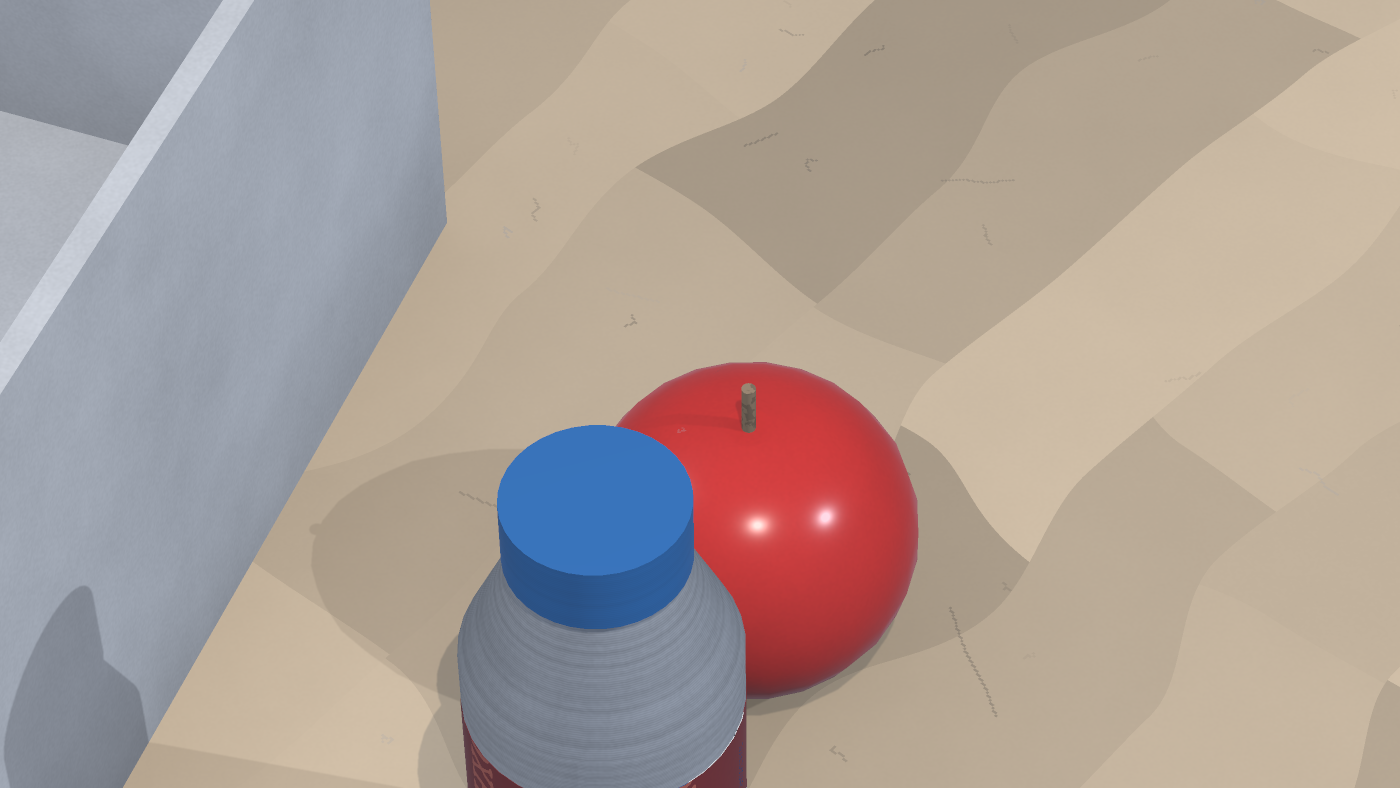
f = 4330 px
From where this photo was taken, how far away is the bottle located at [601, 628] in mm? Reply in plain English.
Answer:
The distance between the lens and the bottle located at [601, 628] is 661 mm.
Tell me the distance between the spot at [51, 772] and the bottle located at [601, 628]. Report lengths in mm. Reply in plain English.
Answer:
The segment joining the spot at [51, 772] and the bottle located at [601, 628] has a length of 125 mm.
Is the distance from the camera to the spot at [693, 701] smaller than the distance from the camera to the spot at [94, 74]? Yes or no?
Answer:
Yes.
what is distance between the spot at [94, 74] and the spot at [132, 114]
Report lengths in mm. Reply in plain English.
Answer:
The vector from the spot at [94, 74] to the spot at [132, 114] has a length of 11 mm.
